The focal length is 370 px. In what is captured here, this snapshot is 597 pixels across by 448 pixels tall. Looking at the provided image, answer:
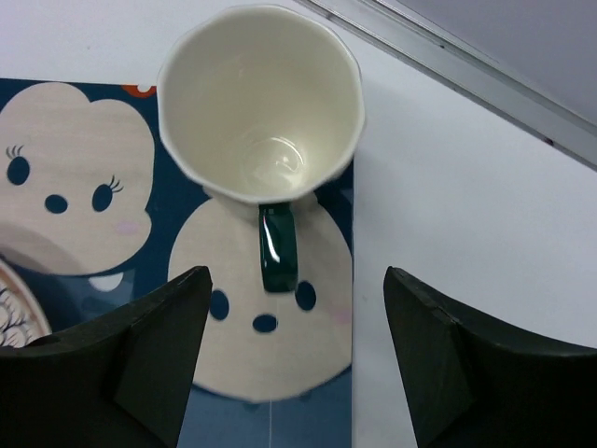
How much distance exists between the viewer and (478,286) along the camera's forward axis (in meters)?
0.248

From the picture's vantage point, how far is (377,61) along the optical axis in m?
0.270

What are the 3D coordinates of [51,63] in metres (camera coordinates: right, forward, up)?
(-0.173, 0.258, 0.114)

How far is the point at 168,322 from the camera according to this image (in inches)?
4.10

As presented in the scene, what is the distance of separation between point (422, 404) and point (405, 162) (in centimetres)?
18.6

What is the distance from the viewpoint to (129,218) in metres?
0.244

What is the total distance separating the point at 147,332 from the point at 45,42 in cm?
27.2

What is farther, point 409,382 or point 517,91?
point 517,91

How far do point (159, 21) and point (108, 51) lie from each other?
0.141 feet

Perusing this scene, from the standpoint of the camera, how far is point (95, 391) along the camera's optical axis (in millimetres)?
68

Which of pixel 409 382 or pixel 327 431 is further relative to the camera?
pixel 327 431

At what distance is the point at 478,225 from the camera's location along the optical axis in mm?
254

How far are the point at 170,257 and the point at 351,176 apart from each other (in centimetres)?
13.3

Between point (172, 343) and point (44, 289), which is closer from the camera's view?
point (172, 343)

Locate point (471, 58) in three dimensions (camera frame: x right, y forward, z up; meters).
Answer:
(0.135, 0.278, 0.126)

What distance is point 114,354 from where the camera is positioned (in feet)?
0.244

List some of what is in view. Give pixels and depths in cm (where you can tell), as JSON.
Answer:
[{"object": "mug", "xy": [259, 104]}, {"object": "metal rail", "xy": [467, 64], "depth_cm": 27.7}]

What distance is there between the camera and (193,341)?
0.418 feet
